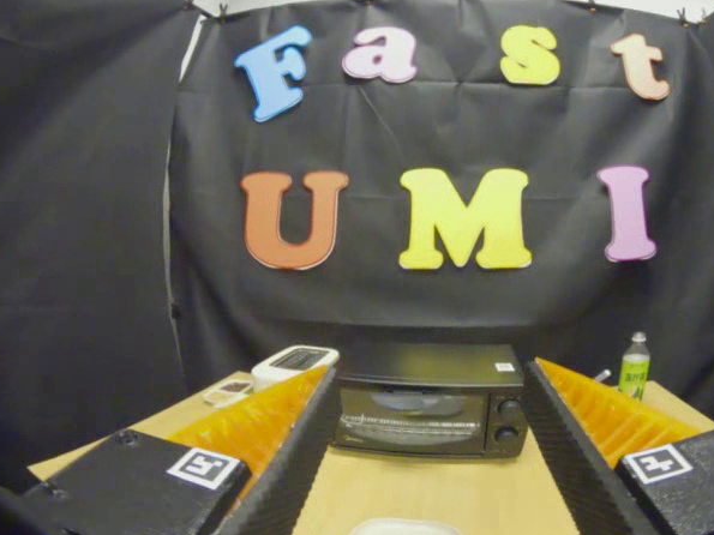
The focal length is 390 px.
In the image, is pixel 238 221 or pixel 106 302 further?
pixel 238 221

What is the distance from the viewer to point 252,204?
1.14 metres

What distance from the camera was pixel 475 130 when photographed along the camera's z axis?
41.15 inches

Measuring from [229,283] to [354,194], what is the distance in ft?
1.55

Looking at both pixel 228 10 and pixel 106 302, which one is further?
pixel 228 10

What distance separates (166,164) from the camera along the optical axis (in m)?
1.13

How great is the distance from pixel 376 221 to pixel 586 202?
59.3 cm

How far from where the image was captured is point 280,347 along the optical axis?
108.7cm

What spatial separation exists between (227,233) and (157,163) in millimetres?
350

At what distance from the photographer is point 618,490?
0.06 metres

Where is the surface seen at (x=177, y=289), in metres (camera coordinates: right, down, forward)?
(-0.585, 0.094, 1.180)

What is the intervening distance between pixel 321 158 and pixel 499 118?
1.816 ft

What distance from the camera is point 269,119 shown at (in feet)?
3.80

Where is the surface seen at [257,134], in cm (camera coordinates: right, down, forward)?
(-33.3, -46.9, 116.4)

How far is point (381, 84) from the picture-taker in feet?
3.60

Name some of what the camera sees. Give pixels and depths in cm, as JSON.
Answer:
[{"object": "green-labelled bottle", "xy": [635, 366], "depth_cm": 62.9}, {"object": "worktop", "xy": [483, 511], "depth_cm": 45.0}]

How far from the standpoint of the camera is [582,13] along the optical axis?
3.132 feet
